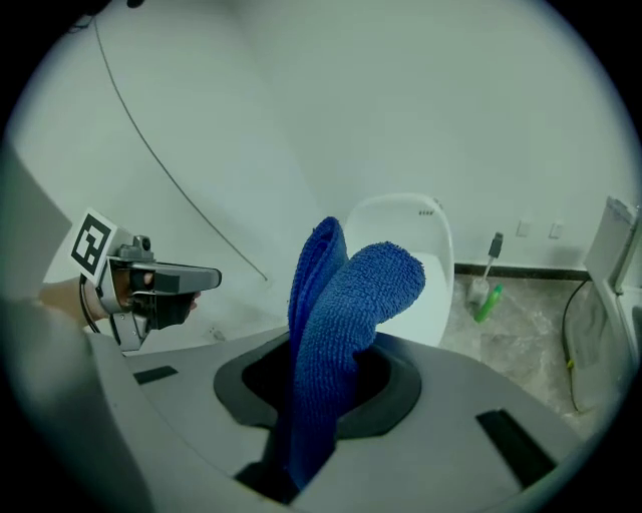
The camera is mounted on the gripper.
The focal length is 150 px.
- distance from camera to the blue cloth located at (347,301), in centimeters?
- ~6.8cm.
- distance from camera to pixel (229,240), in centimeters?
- ~60.5cm.
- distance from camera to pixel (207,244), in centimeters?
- ~53.1cm.
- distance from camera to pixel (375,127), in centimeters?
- ~58.4cm.
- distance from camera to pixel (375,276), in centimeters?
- ~7.3cm.
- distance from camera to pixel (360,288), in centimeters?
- ~7.1cm.
